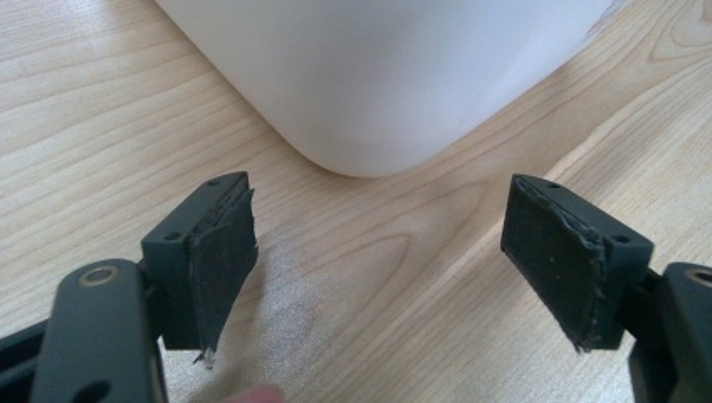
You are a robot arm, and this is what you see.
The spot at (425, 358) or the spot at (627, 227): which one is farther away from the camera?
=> the spot at (425, 358)
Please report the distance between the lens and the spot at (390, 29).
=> roughly 76 millimeters
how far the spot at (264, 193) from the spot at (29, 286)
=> roughly 69 millimeters
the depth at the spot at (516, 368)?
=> roughly 109 millimeters
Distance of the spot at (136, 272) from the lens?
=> roughly 67 millimeters
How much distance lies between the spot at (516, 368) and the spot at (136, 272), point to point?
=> roughly 105 millimeters
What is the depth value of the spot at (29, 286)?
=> roughly 100 millimeters
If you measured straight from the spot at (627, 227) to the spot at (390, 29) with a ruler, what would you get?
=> roughly 63 millimeters
